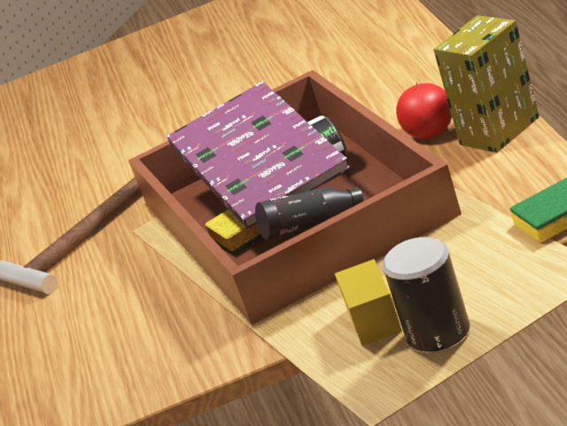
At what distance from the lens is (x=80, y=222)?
2.087 metres

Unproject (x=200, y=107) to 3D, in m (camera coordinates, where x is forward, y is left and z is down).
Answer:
(2.339, 0.131, -0.166)

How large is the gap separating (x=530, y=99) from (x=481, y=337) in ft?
1.513

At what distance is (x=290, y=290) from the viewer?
1.792m

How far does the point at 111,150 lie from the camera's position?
2.308m

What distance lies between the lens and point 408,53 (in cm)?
227.7

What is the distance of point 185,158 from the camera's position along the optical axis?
78.56 inches

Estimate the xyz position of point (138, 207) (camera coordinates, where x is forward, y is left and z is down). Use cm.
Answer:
(212.7, 20.8, -0.8)

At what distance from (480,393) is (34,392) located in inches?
54.90

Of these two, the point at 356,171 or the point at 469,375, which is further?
the point at 469,375

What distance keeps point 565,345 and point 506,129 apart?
1.196 meters

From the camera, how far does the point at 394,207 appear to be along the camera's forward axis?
1.807 m

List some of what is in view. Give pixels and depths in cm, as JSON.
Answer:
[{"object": "box", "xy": [486, 82], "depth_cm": 191.0}, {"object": "hammer", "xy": [66, 243], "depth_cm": 206.0}]

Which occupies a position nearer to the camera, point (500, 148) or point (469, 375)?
point (500, 148)

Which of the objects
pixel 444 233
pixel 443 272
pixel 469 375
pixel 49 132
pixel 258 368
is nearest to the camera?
pixel 443 272

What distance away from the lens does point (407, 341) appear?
164.8 cm

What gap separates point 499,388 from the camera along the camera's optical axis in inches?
118.20

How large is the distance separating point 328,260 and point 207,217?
0.939 ft
